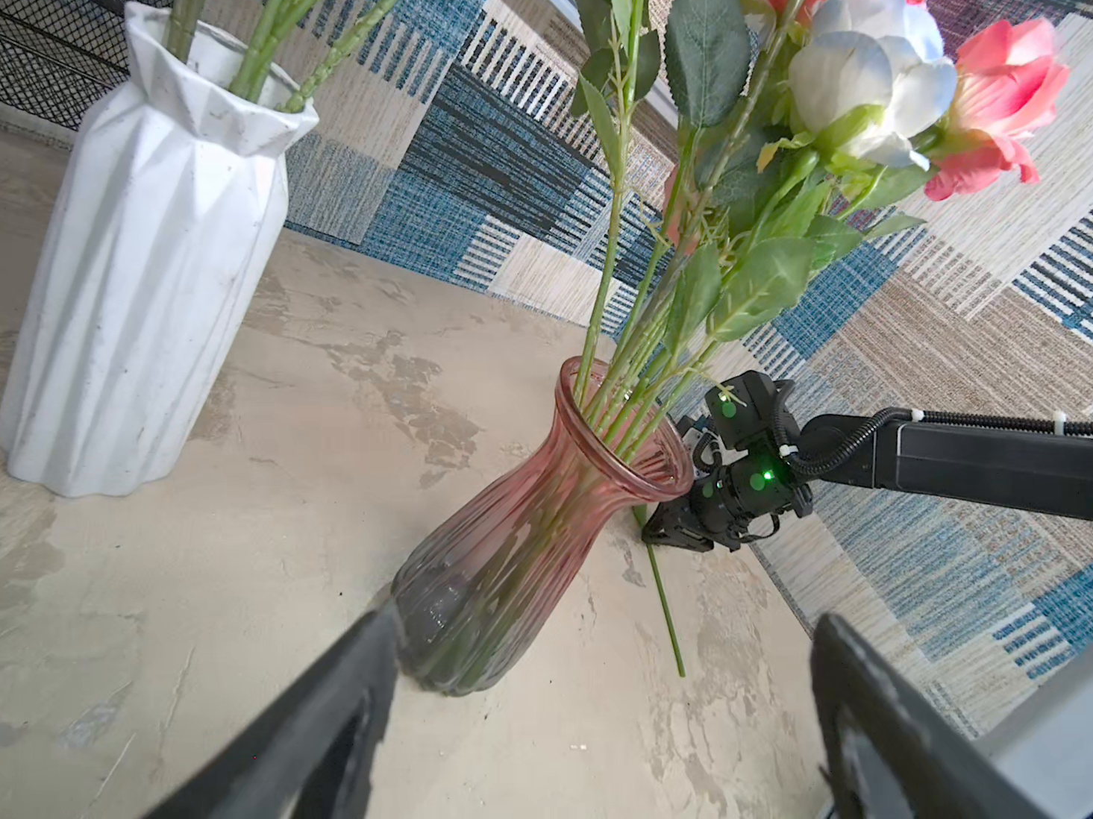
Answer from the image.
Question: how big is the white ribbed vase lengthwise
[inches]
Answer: 9.7

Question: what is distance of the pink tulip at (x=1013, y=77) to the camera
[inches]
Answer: 10.2

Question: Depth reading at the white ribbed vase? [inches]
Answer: 8.3

